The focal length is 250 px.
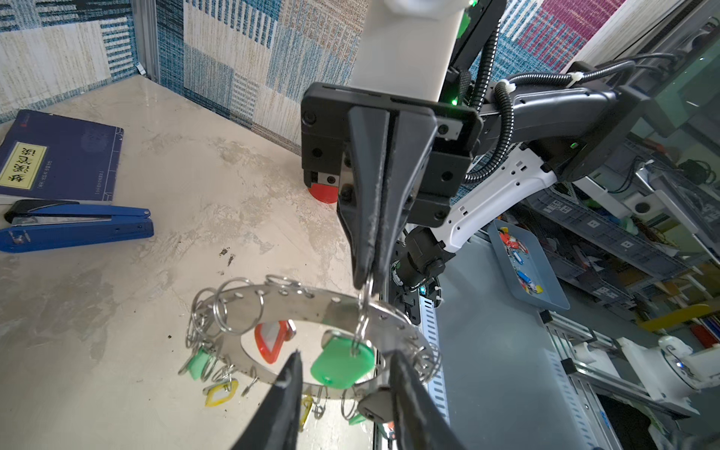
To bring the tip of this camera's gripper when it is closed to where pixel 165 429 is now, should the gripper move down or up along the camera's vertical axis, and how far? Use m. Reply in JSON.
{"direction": "down", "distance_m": 0.171}

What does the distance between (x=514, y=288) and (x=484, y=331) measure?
219 mm

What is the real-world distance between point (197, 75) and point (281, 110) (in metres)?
0.236

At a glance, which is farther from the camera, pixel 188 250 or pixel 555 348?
pixel 555 348

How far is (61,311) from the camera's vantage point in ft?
1.001

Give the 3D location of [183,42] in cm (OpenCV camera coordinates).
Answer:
(-40.7, -41.3, 63.7)

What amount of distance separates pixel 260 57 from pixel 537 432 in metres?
0.963

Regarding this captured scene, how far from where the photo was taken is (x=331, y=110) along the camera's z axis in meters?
0.137

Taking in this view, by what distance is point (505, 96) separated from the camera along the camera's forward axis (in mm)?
261

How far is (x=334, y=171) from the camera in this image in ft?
0.561

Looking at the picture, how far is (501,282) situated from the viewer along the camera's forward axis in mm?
735

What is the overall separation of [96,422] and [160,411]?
55 mm

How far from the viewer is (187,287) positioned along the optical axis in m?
0.381

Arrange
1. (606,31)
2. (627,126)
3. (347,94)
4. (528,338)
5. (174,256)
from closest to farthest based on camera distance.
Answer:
(347,94) < (627,126) < (174,256) < (606,31) < (528,338)

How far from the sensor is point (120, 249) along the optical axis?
374 millimetres

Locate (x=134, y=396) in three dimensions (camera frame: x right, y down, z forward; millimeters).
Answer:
(-239, 191, 287)

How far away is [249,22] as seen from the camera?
23.14 inches

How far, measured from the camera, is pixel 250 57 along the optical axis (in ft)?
2.087

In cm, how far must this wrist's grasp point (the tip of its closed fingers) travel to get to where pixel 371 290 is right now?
2.7

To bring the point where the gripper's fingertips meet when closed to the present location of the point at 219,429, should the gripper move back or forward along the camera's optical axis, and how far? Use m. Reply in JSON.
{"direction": "forward", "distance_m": 0.205}

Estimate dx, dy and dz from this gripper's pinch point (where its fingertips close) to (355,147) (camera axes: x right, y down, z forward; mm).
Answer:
(5, -81, 23)

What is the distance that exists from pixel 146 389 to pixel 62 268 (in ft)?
0.625

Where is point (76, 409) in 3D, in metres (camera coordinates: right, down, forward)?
(-0.281, 0.189, 0.263)

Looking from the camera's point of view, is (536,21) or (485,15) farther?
(536,21)

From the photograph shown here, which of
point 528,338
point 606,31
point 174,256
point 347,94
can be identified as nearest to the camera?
point 347,94

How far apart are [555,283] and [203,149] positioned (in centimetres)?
104.7

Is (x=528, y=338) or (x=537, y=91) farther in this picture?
(x=528, y=338)
